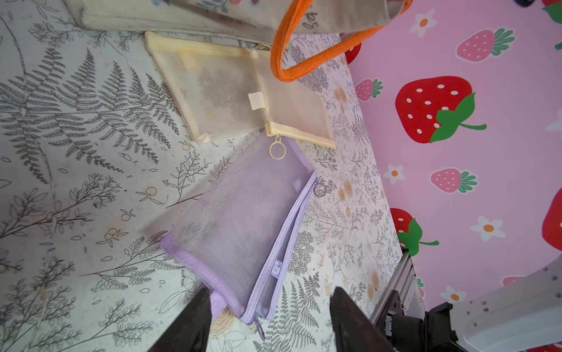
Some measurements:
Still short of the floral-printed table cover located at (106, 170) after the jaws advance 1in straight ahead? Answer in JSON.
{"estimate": true}
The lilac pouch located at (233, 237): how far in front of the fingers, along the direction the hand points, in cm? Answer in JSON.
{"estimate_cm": 11.2}
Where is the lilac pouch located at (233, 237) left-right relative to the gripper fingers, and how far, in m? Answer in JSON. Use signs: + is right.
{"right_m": -0.047}
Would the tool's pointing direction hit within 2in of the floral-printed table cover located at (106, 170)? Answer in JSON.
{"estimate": false}
